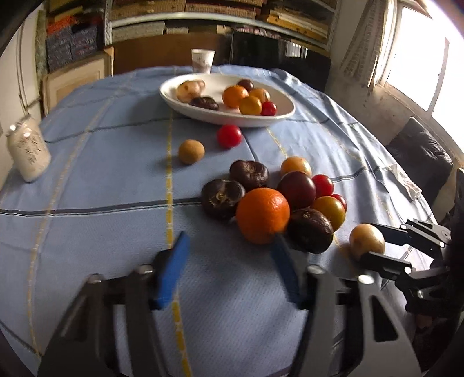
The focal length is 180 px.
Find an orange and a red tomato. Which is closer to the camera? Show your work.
Orange: at (263, 211), depth ~ 12.5 cm
Red tomato: at (229, 134), depth ~ 21.3 cm
Compare the depths: 12.5 < 21.3
Closer: orange
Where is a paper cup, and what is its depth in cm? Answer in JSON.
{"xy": [202, 58], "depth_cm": 41.5}
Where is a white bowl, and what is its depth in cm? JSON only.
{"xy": [216, 83], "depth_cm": 37.4}
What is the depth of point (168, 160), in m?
0.200
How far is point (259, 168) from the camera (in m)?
0.186
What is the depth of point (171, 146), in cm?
21.7
